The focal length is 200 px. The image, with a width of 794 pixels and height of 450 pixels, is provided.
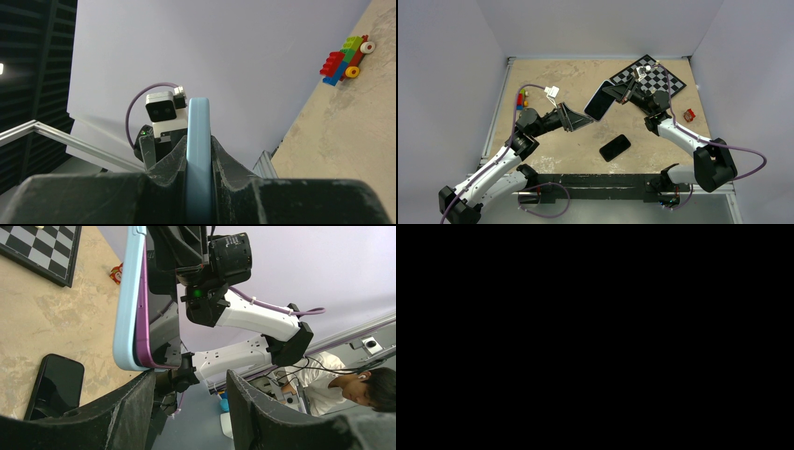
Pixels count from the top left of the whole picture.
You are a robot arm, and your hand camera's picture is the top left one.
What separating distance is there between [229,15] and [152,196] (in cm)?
72.4

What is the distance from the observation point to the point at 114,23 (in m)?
0.757

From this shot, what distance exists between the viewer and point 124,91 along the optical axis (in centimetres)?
86.4

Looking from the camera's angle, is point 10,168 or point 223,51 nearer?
point 223,51

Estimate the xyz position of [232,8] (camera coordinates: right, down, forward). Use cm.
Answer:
(10.2, -34.8, 66.3)

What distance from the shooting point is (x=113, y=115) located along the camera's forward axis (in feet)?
3.046

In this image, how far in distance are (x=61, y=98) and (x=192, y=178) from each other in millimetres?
3394

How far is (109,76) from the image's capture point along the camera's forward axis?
0.853 m

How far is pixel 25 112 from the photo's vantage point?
237.1cm

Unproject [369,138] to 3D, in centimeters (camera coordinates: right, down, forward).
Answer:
(33.4, 4.7, 39.8)

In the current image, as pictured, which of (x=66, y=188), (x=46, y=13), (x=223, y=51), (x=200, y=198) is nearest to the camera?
(x=66, y=188)

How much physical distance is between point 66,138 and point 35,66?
6.727 ft

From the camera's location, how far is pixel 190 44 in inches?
28.51

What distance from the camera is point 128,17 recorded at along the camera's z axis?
73.8cm

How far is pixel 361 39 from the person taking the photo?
490mm

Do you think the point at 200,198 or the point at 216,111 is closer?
the point at 200,198

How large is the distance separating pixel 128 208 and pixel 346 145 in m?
0.533
